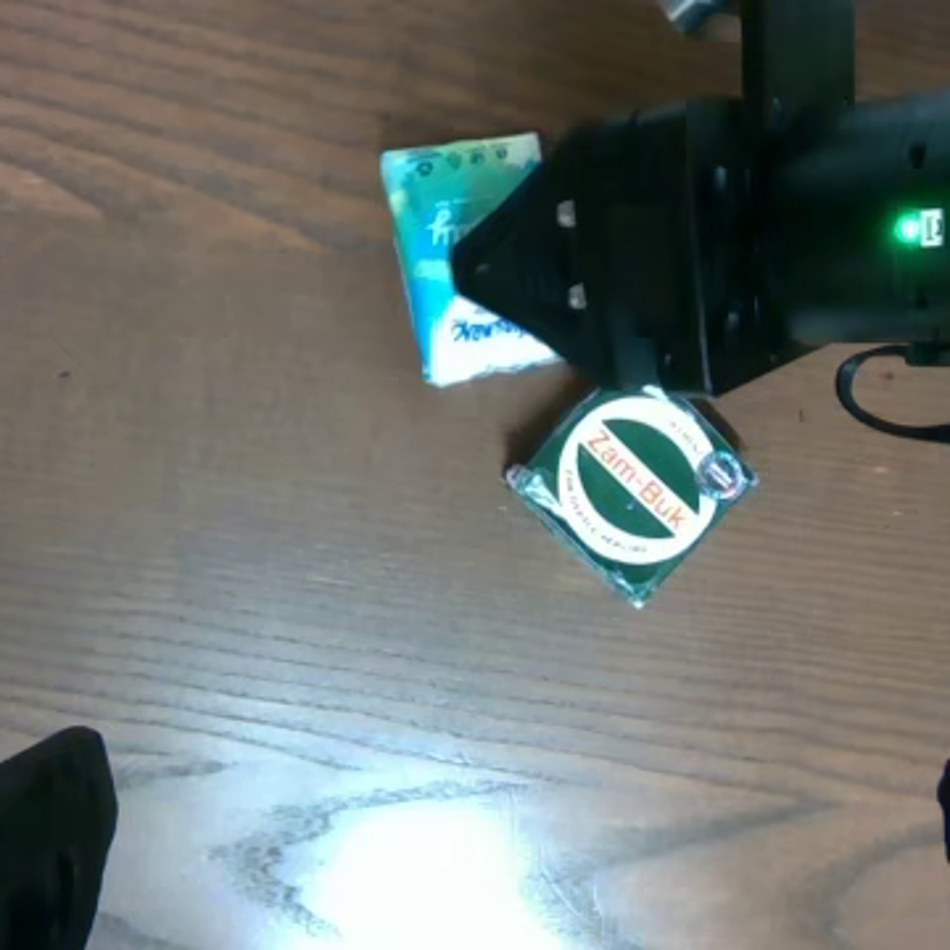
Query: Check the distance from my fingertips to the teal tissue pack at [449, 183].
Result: 221 millimeters.
